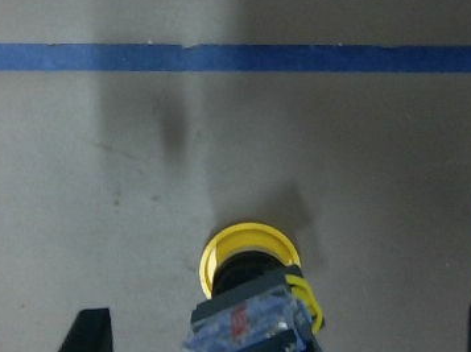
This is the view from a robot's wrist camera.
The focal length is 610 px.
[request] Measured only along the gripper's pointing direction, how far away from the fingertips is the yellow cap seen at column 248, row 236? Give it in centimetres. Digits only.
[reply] 7.3
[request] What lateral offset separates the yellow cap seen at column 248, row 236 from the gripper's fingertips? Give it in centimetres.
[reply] 0.9 left
